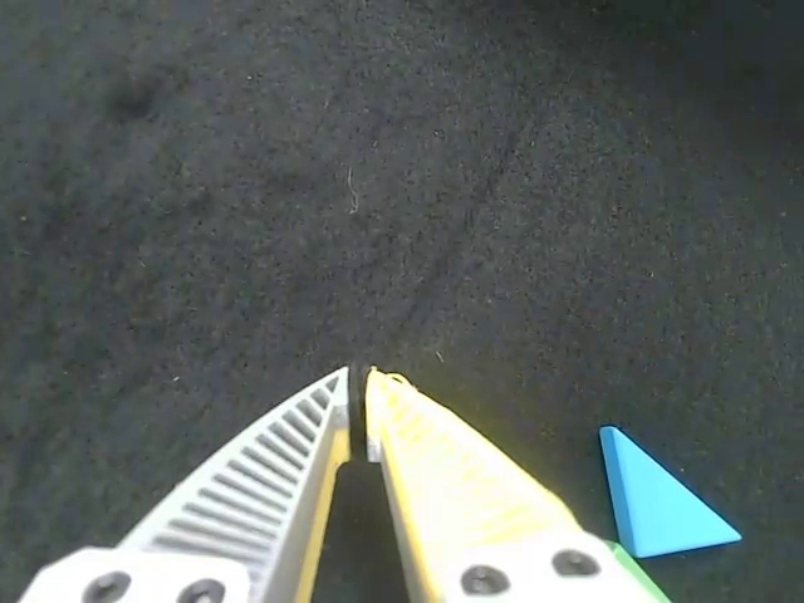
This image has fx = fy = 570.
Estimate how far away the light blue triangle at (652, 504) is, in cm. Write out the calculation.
True span ≈ 2.3 cm
Endpoints: (620, 542), (675, 478)
Span in pixels = √((675 − 620)² + (542 − 478)²) = 84 px
Depth = focal length × true span / span in pixels = 570 × 2.3 / 84 = 15.6 cm
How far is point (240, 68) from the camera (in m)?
0.171
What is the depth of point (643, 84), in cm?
19.9
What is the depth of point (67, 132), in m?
0.155
